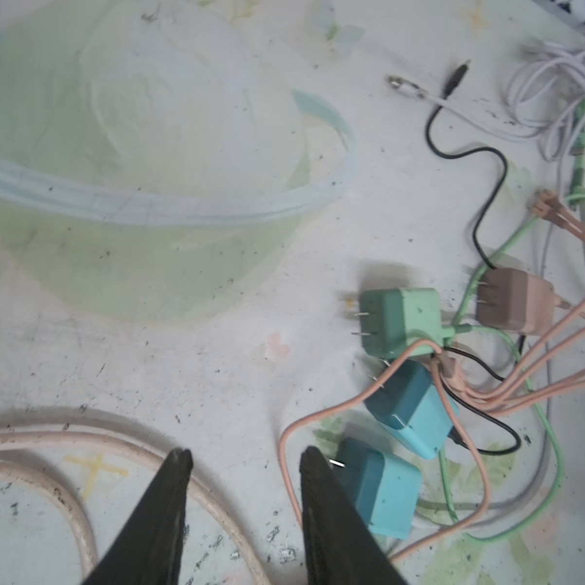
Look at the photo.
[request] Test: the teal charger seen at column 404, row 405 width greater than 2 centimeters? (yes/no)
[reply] Yes
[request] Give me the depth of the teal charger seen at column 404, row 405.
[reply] 20 centimeters
